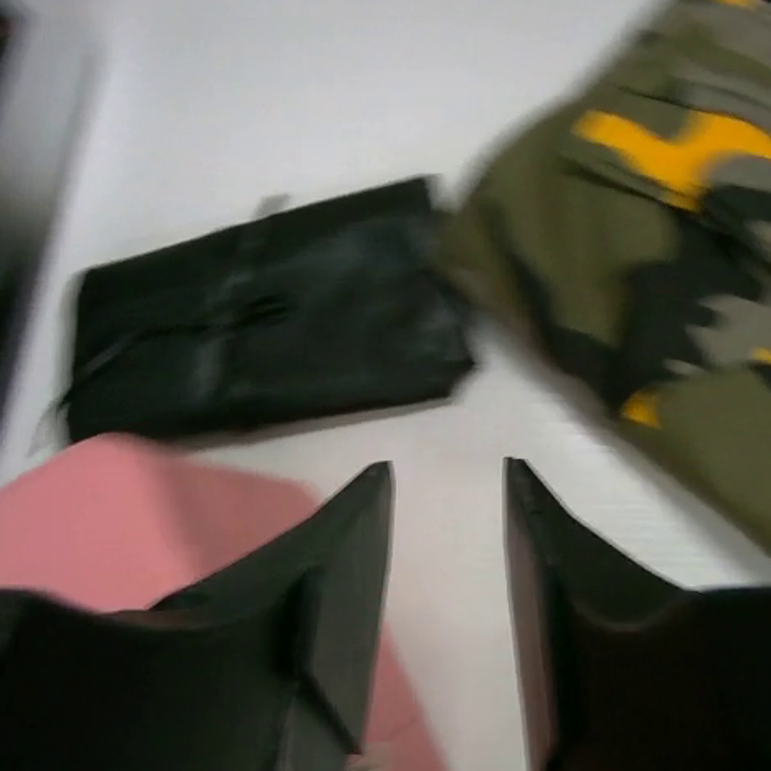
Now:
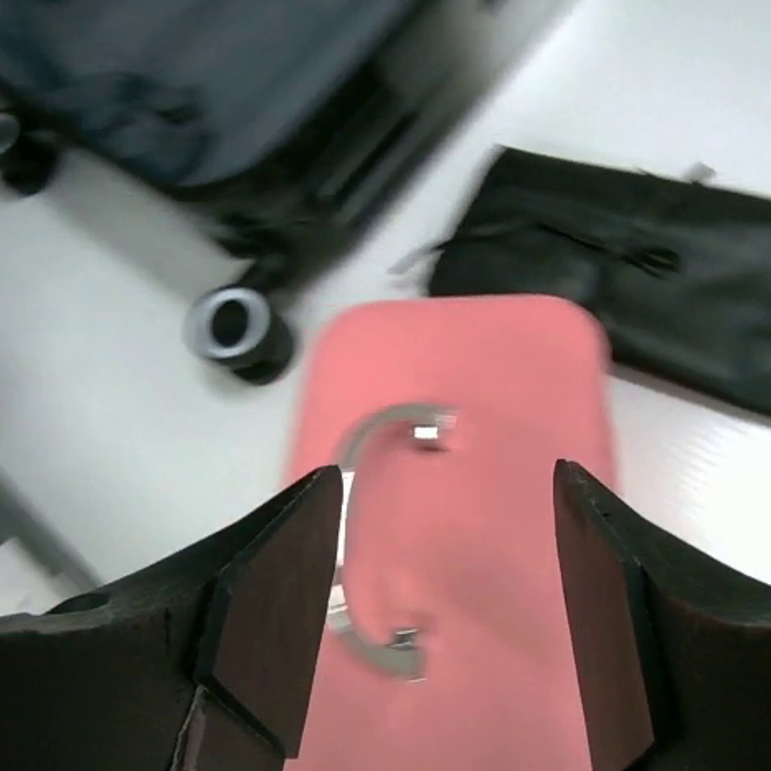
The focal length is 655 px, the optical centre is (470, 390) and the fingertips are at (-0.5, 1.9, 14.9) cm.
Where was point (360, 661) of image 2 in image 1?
out of view
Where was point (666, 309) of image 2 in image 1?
[299, 349]
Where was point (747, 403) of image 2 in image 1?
[407, 398]
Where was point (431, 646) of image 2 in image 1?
out of view
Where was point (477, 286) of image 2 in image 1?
[109, 422]
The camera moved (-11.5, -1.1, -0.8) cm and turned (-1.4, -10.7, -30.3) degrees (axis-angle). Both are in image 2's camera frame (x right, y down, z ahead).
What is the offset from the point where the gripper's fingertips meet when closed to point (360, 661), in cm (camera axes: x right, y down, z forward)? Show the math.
Match in image 1: out of view, so can't triangulate
Estimated depth: about 22.4 cm
Right of the camera = (x - centre x) * depth / focal length = (360 - 470) * 22.4 / 655 = -3.8 cm
Down from the camera = (y - centre y) * depth / focal length = (661 - 390) * 22.4 / 655 = 9.3 cm
From the fingertips = (right, down, depth) - fingertips = (-3.8, 9.3, 22.4) - (-0.5, 1.9, 14.9) = (-3.3, 7.4, 7.5) cm
Would the fingertips close on that exact spot? no
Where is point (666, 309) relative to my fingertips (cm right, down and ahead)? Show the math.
Match in image 1: (299, 349)
Lens distortion: small
Without the rotation = (299, 349) rotated by (1.4, 10.7, 30.3) degrees = (466, 287)
Parallax in x = 466 - 666 = -200 px
Pixels from centre = 466 - 470 = -4 px
Depth = (focal length * move right - pixels from centre * move ahead) / parallax = (655 * (-11.5) - (-4) * (-0.8)) / (-200) = (-7532.5 - 3.2) / (-200) = -7535.7 / (-200) = 37.7 cm
Right of the camera = (x - centre x) * depth / focal length = (666 - 470) * 37.7 / 655 = 11.3 cm
Down from the camera = (y - centre y) * depth / focal length = (309 - 390) * 37.7 / 655 = -4.7 cm
From the fingertips = (right, down, depth) - fingertips = (11.3, -4.7, 37.7) - (-0.5, 1.9, 14.9) = (11.8, -6.6, 22.8) cm
Would the fingertips close on that exact spot? no
